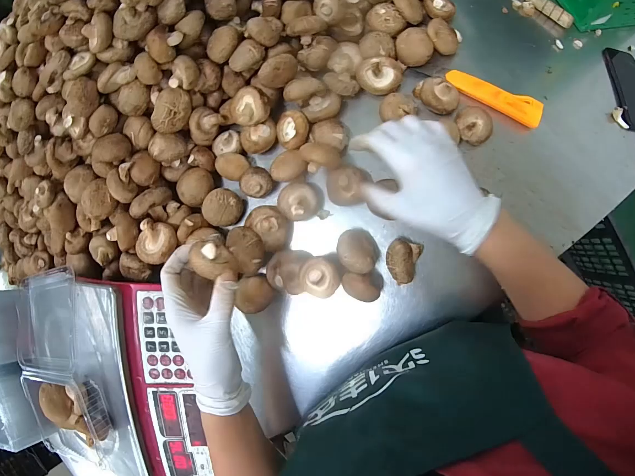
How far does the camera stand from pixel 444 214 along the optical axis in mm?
273

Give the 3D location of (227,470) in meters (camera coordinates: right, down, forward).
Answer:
(-0.099, 0.235, 0.281)

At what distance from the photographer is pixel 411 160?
0.28 meters

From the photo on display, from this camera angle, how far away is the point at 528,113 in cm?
33.2

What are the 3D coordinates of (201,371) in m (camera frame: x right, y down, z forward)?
(-0.108, 0.119, 0.279)

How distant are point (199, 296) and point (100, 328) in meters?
0.16

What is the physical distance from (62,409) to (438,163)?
50.1 centimetres

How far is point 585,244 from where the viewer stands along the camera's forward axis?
681mm

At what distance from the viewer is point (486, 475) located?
0.15 m

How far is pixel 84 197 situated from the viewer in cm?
35.2

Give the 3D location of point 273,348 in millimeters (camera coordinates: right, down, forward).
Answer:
(-68, 164, 485)

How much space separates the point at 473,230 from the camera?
0.27m

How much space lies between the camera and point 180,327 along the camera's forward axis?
11.09 inches

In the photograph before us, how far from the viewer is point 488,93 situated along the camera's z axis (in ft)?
1.13
